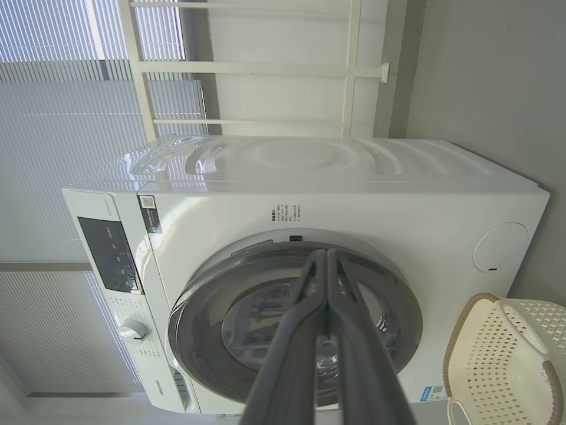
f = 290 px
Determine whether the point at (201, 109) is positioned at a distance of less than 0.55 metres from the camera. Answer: nope
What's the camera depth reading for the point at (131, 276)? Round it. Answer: 0.50 metres
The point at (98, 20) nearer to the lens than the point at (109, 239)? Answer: nope
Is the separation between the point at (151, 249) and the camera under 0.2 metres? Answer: nope
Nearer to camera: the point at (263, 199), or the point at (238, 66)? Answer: the point at (263, 199)
